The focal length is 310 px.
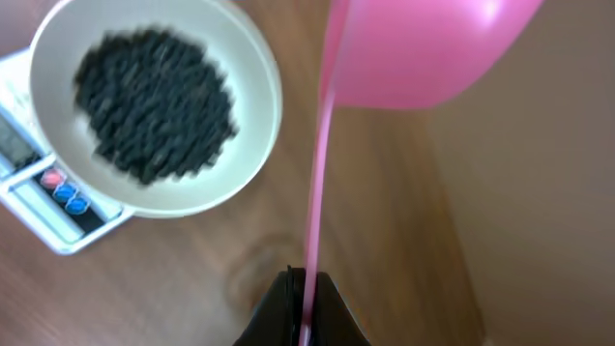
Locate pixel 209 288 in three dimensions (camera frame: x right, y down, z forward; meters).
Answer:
(-0.116, 0.137, 0.369)

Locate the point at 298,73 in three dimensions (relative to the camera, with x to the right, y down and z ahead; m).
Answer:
(-0.011, -0.122, 0.384)

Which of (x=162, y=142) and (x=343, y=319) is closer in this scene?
(x=343, y=319)

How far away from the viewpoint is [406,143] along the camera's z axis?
500 millimetres

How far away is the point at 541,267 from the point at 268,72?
0.51 m

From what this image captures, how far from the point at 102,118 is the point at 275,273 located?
27.1 centimetres

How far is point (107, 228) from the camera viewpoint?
288 millimetres

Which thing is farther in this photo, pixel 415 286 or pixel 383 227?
pixel 415 286

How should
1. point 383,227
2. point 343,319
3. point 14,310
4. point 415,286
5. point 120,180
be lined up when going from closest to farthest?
point 343,319, point 120,180, point 14,310, point 383,227, point 415,286

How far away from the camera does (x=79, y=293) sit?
0.30 meters

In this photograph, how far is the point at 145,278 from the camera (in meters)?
0.33

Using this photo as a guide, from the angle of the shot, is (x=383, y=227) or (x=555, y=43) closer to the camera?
(x=555, y=43)

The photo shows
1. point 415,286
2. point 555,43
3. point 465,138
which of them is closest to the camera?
point 555,43

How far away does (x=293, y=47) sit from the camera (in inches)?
14.78

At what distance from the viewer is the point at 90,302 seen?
30.6 centimetres

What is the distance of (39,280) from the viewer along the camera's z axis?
11.11 inches

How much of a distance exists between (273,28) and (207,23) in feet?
0.41

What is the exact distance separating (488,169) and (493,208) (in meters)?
0.08

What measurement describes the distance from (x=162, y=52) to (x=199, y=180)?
0.11 m

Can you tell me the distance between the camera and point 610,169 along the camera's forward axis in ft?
1.10

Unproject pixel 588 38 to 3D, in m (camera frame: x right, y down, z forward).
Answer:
(0.257, -0.124, 0.288)

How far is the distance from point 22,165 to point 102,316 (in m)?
0.17

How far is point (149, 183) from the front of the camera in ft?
0.87
